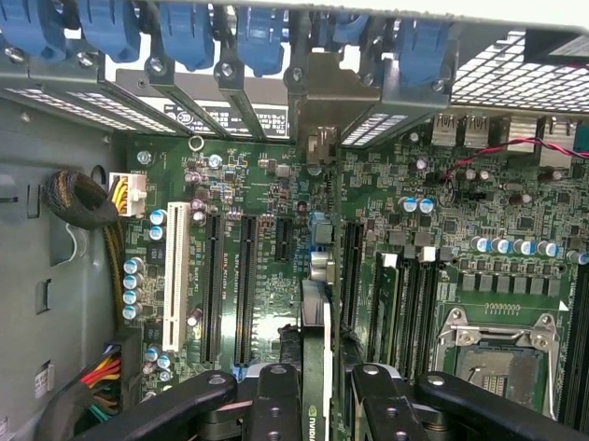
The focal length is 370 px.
Work out how far the point at column 530, row 48 is from the camera's viewpoint. Report lengths in millimeters.
=> 87 mm.
Report the depth value at the point at column 488, row 190. Report lengths in millimeters.
=> 217 mm.
Of the point at column 145, row 380 and the point at column 315, row 145, which has the smaller depth?
=> The point at column 315, row 145, by the look of it.
